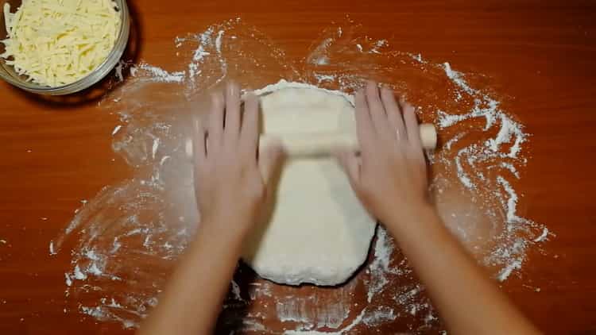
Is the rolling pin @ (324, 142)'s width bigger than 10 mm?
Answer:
Yes.
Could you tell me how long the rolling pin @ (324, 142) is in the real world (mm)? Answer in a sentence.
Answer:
The estimated length of the rolling pin @ (324, 142) is 307 mm.
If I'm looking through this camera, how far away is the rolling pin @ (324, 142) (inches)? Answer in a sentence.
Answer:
In camera coordinates, the rolling pin @ (324, 142) has a depth of 33.3 in.
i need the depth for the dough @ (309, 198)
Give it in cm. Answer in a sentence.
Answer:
The camera is separated from the dough @ (309, 198) by 87.6 cm.
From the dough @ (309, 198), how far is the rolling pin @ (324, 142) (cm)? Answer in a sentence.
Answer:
From the dough @ (309, 198) to the rolling pin @ (324, 142) it is 7.8 cm.
